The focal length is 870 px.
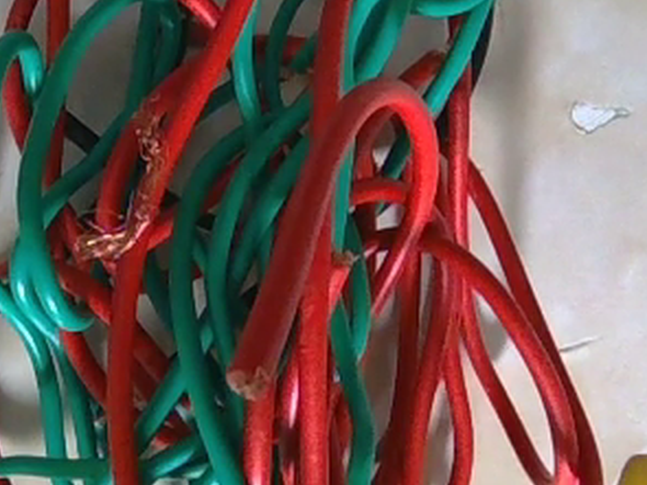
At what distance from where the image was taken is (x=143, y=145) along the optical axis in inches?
4.24

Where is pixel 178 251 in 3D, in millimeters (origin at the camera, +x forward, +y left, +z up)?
(110, 19, -1)

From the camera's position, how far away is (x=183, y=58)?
0.129 meters

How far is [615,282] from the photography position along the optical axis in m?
0.171

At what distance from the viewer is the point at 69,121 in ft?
0.418

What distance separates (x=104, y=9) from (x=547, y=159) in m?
0.087

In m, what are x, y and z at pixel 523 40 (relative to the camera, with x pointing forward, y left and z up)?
(0.162, -0.036, 0.037)

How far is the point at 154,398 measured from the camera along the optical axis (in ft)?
0.360

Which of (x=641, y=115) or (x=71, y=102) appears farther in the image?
(x=641, y=115)

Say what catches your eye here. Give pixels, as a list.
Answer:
- cables [235, 306]

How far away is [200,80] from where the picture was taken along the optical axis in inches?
4.15

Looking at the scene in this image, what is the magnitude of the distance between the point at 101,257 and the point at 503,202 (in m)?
0.081

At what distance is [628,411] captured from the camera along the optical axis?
17.3 centimetres

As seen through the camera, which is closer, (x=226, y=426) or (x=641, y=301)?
(x=226, y=426)

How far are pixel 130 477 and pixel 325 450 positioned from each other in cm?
2.3

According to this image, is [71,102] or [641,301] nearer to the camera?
[71,102]

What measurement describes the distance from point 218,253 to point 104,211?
0.017m

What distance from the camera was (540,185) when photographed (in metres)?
0.164
